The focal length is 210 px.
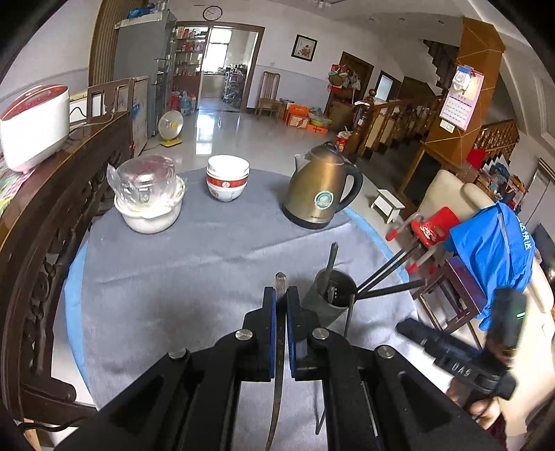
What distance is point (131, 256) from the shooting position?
0.39m

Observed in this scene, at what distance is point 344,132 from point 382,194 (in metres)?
1.70

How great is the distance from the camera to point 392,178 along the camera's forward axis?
2.44 m

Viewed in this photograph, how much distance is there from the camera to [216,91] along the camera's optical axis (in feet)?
12.27

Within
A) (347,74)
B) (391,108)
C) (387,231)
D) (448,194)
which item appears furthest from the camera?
(347,74)

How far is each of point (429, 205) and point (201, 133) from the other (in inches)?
115.38

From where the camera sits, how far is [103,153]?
0.47m

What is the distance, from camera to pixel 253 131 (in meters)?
3.07

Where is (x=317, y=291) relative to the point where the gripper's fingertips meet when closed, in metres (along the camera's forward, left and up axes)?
(0.195, -0.064, -0.049)

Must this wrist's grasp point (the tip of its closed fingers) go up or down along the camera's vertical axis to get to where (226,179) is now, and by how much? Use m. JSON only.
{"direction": "up", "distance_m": 0.184}

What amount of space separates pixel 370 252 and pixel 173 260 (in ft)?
1.70

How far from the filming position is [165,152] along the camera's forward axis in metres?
1.99

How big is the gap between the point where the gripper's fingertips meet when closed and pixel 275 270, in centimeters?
33.4

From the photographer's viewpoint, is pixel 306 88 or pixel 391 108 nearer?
pixel 391 108

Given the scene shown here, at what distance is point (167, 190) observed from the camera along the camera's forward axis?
405mm

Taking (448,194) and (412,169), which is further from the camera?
(412,169)

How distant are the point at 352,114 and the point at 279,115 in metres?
1.58

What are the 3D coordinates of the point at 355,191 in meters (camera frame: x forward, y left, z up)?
(0.599, -0.234, 0.141)

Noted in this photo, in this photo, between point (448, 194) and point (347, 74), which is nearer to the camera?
point (448, 194)

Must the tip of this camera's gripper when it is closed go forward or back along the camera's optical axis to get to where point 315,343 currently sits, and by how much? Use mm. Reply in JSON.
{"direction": "back", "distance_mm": 59}

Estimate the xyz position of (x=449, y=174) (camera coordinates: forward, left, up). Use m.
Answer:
(1.350, -1.511, 0.561)

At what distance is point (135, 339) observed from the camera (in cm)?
27.6

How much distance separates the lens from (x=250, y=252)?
1.586ft

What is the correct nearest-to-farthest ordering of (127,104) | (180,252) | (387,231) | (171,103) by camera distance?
(180,252), (127,104), (387,231), (171,103)

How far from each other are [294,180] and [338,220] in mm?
202

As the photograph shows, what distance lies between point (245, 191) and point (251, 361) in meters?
0.63

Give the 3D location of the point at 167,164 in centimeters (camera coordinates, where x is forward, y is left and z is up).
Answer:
(40.4, 24.0, 16.2)
